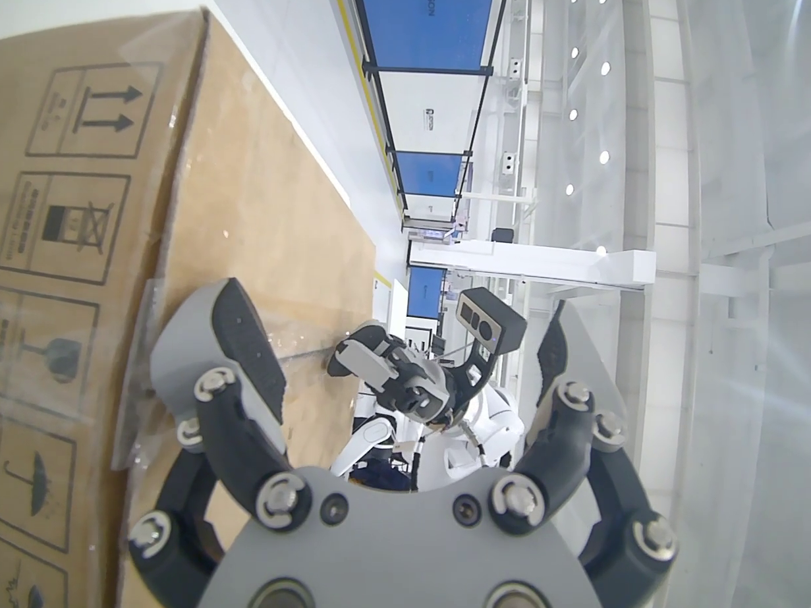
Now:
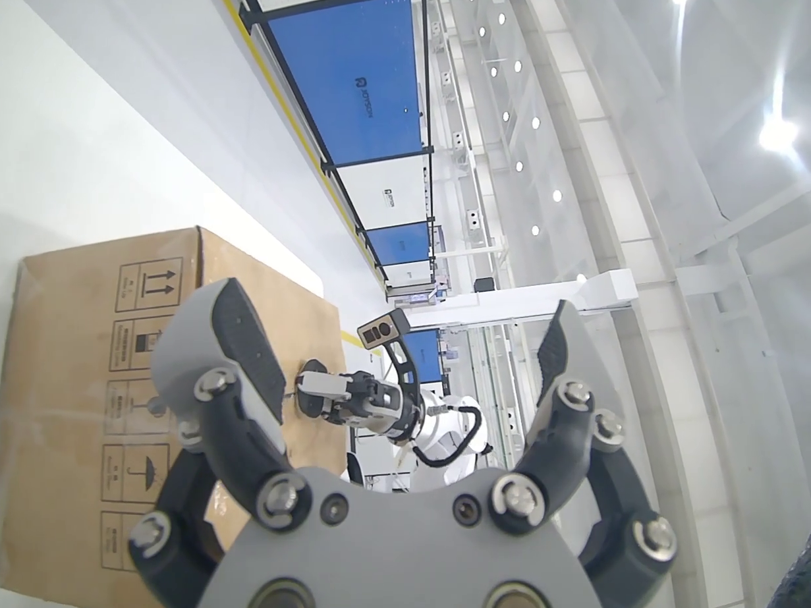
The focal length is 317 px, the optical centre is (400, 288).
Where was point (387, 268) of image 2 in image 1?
[409, 197]
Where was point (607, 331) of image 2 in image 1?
[611, 308]
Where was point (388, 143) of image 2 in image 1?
[442, 53]
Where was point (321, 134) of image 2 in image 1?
[369, 25]
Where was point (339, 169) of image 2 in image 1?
[382, 73]
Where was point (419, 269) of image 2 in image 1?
[442, 205]
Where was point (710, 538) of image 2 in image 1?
hidden
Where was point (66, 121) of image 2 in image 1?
out of view
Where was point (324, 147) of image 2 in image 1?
[370, 43]
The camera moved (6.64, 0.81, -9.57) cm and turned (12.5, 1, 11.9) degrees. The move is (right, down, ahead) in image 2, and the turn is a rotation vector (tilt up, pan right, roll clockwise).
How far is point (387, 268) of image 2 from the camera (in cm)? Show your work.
Same point in image 1: (409, 197)
Lens distortion: small
With the camera's turn undone = (409, 197) rotated by (-12.5, -1, -11.9) degrees = (392, 269)
Parallax in x = 392 - 387 = 5 px, too small to triangulate
Estimated depth: about 582.1 cm
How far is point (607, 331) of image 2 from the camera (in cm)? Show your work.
Same point in image 1: (611, 308)
Lens distortion: small
With the camera's turn undone = (611, 308) rotated by (-12.5, -1, -11.9) degrees = (615, 334)
Parallax in x = 615 - 607 = 8 px, too small to triangulate
Estimated depth: about 539.4 cm
